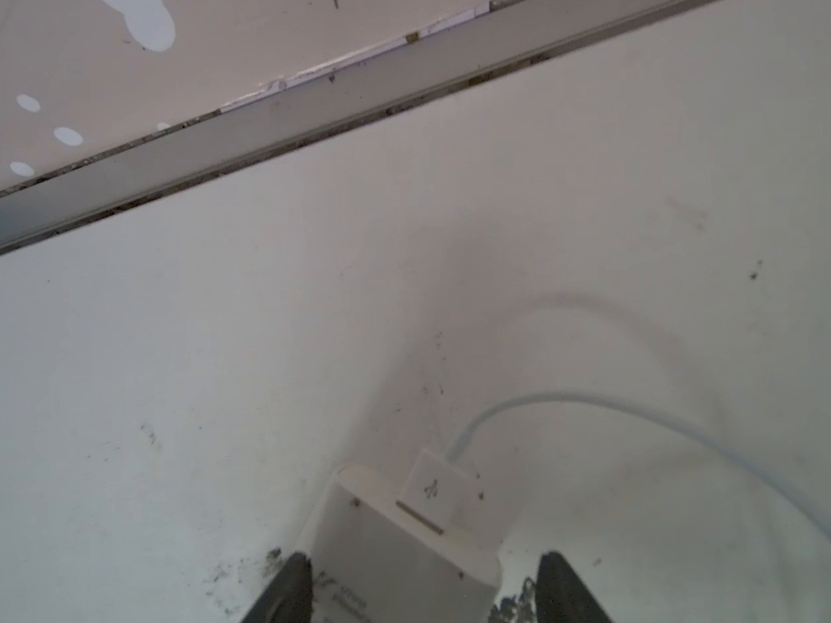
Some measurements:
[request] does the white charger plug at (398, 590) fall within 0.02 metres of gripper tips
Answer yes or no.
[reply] Yes
